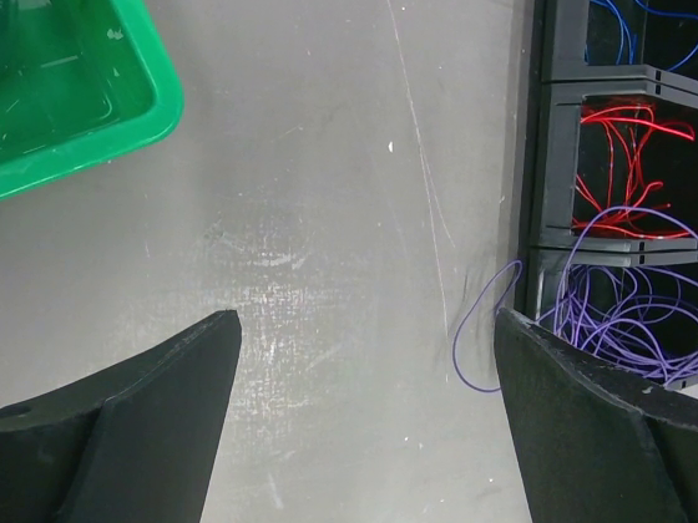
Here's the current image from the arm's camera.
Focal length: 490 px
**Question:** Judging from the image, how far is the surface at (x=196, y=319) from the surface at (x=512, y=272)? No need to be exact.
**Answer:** My estimate is 10 inches.

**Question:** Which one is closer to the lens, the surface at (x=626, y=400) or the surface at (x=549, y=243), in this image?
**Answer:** The surface at (x=626, y=400), it seems.

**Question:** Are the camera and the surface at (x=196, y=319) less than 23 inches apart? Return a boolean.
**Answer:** True

